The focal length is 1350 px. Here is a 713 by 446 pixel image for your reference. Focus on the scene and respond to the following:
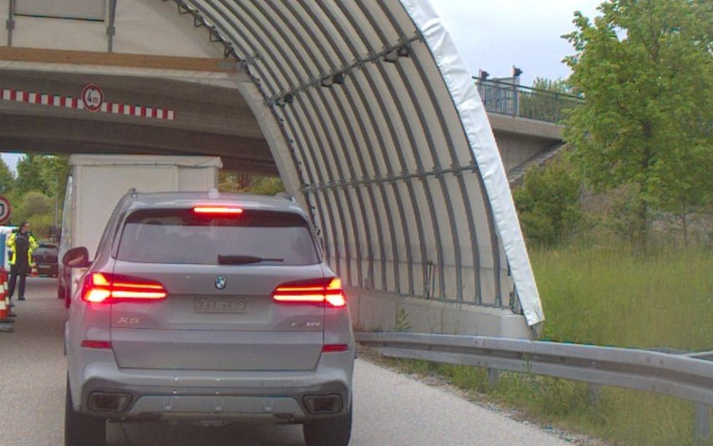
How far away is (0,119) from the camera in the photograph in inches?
1672

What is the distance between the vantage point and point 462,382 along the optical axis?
558 inches

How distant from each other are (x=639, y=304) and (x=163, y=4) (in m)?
12.5

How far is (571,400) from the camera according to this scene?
478 inches

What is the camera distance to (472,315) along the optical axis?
18.2 meters

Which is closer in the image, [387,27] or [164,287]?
[164,287]

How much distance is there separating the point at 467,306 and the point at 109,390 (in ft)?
35.0

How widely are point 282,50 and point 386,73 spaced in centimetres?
436

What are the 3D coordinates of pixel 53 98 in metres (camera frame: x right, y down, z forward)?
(-8.64, -3.41, 38.06)

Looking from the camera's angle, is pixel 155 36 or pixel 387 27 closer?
pixel 387 27

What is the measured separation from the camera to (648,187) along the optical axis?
1048 inches

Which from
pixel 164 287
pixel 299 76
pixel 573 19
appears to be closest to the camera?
pixel 164 287

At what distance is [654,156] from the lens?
28.1m

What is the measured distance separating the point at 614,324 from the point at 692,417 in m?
4.50

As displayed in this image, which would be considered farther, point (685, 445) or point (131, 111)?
point (131, 111)

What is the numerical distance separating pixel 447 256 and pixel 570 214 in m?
16.6

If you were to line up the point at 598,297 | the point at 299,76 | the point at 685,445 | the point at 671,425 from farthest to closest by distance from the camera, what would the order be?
the point at 299,76, the point at 598,297, the point at 671,425, the point at 685,445

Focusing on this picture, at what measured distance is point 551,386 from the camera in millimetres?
12297

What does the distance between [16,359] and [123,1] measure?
11.9m

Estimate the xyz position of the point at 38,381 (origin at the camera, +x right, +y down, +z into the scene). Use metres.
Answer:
(-3.15, 1.50, 13.24)

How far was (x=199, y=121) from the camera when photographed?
41.6 metres

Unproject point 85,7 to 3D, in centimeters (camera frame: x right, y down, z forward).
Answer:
(-520, -396, 2560)

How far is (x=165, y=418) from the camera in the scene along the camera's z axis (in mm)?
8661
